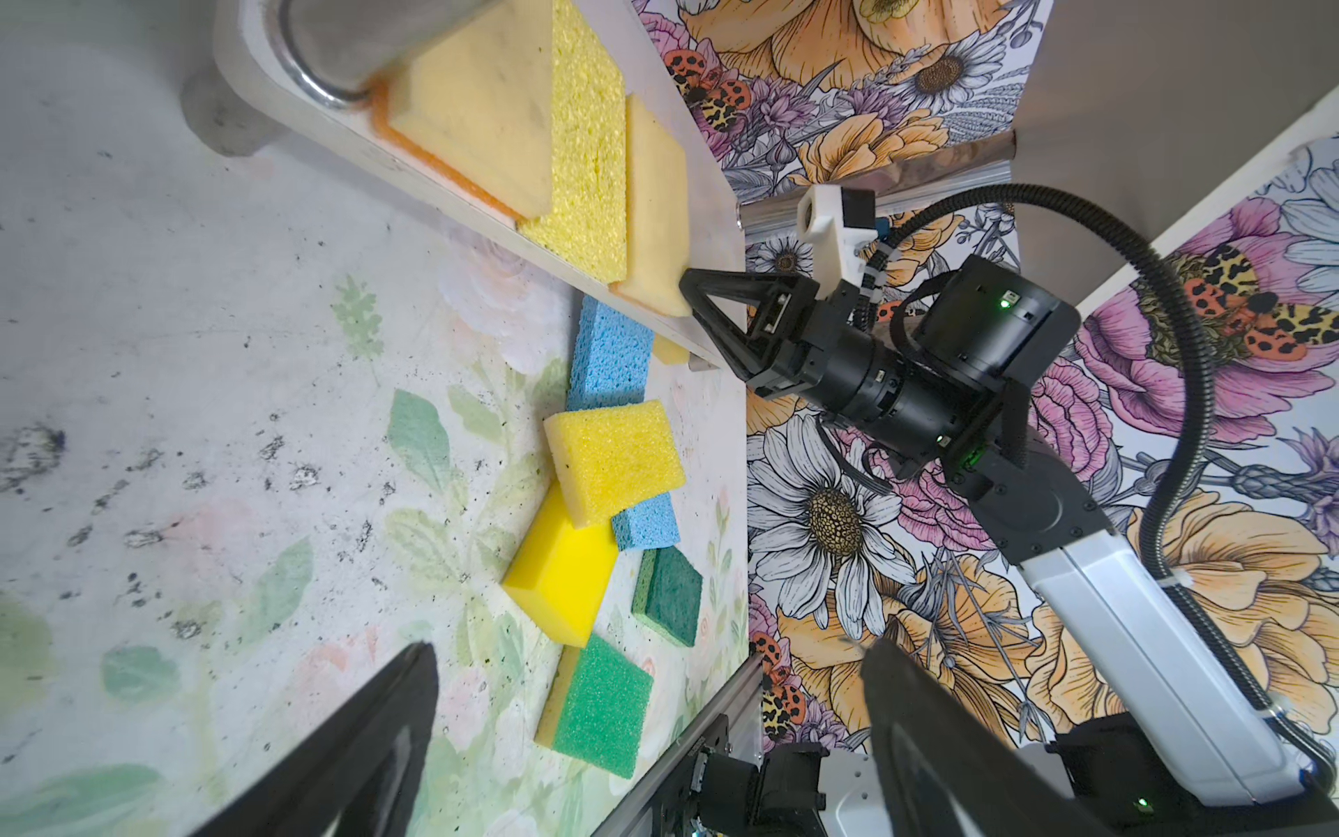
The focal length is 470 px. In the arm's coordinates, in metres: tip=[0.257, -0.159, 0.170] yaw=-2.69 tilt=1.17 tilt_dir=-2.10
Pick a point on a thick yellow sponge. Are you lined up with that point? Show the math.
Thick yellow sponge: pixel (616, 457)
Where the gripper would land if lowered vertically: (246, 570)
Gap right in the picture ≈ 0.191 m
Gap up in the picture ≈ 0.033 m
Picture right, in the arm's axes = (cos(yaw), sin(yaw)) = (cos(-2.69), sin(-2.69)) = (-0.900, -0.436)
Picture up, in the arm's axes = (-sin(yaw), cos(yaw)) = (0.436, -0.900)
Move = gap right * picture right + gap up * picture up = 0.191 * (-0.900, -0.436) + 0.033 * (0.436, -0.900) = (-0.158, -0.113) m
Target = tip + move = (0.257, -0.159) + (-0.158, -0.113) = (0.099, -0.272) m
Distance to move = sqrt((-0.158)^2 + (-0.113)^2) = 0.194 m
Lined up (within 0.02 m)? 0.194 >= 0.02, so no
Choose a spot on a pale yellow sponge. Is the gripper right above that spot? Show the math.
Pale yellow sponge: pixel (657, 164)
Where the gripper would land if lowered vertically: (246, 570)
Gap right in the picture ≈ 0.182 m
Gap up in the picture ≈ 0.215 m
Picture right, in the arm's axes = (cos(yaw), sin(yaw)) = (cos(-2.69), sin(-2.69)) = (-0.900, -0.436)
Picture up, in the arm's axes = (-sin(yaw), cos(yaw)) = (0.436, -0.900)
Move = gap right * picture right + gap up * picture up = 0.182 * (-0.900, -0.436) + 0.215 * (0.436, -0.900) = (-0.070, -0.273) m
Target = tip + move = (0.257, -0.159) + (-0.070, -0.273) = (0.187, -0.432) m
Distance to move = sqrt((-0.070)^2 + (-0.273)^2) = 0.282 m
Lined up (within 0.02 m)? 0.282 >= 0.02, so no
